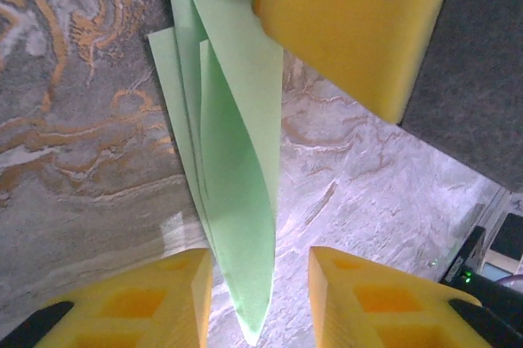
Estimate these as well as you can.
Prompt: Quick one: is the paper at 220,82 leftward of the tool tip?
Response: Yes.

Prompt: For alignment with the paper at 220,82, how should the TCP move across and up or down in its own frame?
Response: Left 0.4 in; up 1.8 in.

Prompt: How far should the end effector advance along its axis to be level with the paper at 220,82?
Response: 0.7 in.

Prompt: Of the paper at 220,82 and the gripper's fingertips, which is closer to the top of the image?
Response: The paper at 220,82.

